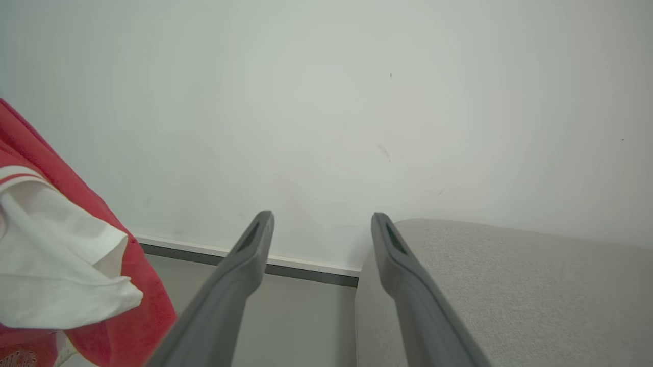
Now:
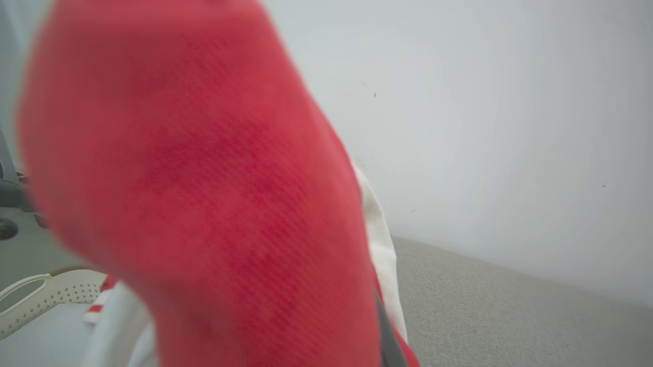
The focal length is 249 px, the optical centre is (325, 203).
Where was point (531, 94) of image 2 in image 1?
[548, 53]
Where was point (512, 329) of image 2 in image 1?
[592, 288]
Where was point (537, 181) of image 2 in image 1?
[559, 141]
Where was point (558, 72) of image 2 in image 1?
[572, 29]
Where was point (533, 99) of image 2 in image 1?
[551, 59]
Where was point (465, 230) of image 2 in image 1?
[491, 201]
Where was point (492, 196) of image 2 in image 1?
[516, 163]
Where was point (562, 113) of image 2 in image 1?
[579, 71]
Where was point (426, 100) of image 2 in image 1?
[444, 69]
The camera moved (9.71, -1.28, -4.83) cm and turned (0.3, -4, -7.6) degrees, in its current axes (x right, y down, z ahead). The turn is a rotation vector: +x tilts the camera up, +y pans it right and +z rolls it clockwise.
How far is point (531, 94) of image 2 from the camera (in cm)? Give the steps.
Match in image 1: (548, 53)
Lens distortion: too large to triangulate
Depth ≈ 49.1 cm
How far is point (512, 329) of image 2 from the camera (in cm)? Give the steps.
Match in image 1: (592, 288)
Lens distortion: too large to triangulate
Depth ≈ 33.0 cm
